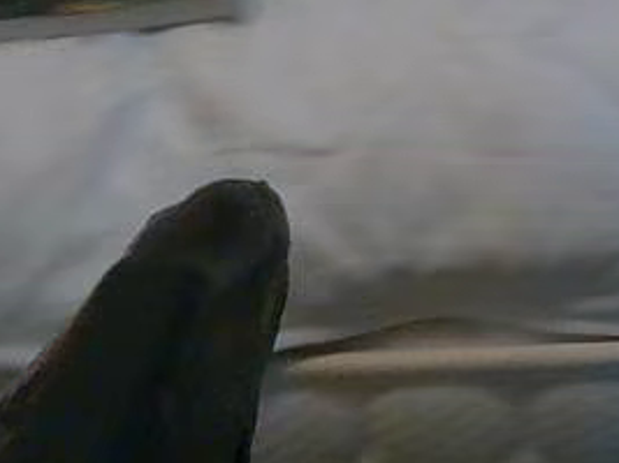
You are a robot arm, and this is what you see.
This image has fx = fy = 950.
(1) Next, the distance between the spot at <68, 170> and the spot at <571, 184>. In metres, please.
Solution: 0.231 meters
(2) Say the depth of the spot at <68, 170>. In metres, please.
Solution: 0.457 meters
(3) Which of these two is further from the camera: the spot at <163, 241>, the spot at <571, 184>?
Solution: The spot at <571, 184>
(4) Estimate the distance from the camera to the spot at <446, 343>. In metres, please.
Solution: 0.416 meters
